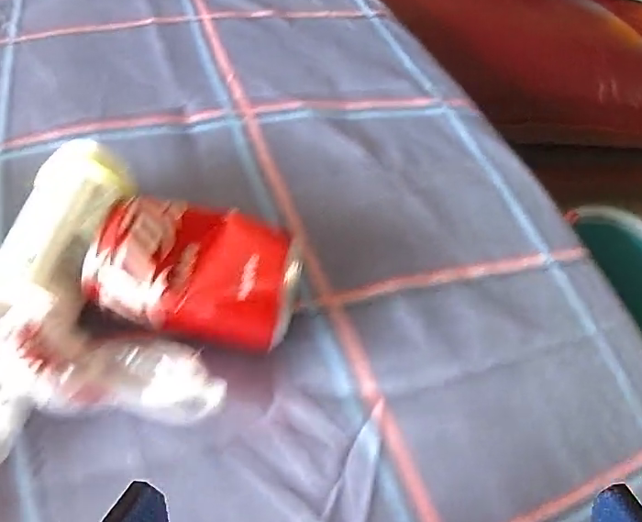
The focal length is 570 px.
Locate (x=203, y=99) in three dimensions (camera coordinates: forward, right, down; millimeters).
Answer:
(393, -86, -118)

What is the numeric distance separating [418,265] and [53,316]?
20.7 centimetres

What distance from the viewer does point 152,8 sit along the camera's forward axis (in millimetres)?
467

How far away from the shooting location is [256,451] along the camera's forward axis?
9.68 inches

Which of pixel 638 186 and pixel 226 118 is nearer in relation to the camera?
pixel 226 118

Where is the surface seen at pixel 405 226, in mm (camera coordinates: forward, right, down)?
(352, 53, -22)

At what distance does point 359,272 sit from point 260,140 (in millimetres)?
121

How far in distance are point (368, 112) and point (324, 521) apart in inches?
11.73

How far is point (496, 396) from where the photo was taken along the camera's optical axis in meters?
0.288

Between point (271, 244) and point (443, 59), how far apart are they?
512mm

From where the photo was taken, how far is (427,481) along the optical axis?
0.824 ft

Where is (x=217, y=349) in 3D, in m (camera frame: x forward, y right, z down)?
(0.275, -0.052, 0.043)

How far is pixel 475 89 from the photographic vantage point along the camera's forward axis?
683 millimetres

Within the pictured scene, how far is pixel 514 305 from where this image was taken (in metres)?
0.332

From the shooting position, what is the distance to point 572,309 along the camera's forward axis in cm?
34.1

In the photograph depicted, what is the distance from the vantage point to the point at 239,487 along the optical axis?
23.4cm

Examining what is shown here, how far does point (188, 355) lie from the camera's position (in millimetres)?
245

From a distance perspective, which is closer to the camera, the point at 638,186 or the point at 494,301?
the point at 494,301

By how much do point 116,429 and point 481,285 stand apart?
22.4 cm

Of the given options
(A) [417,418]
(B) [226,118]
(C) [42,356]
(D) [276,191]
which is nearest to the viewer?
(C) [42,356]

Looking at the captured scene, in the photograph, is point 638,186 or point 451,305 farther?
point 638,186

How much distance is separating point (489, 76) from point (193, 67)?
426 mm

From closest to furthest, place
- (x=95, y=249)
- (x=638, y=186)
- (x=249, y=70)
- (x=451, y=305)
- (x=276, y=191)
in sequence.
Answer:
(x=95, y=249)
(x=451, y=305)
(x=276, y=191)
(x=249, y=70)
(x=638, y=186)
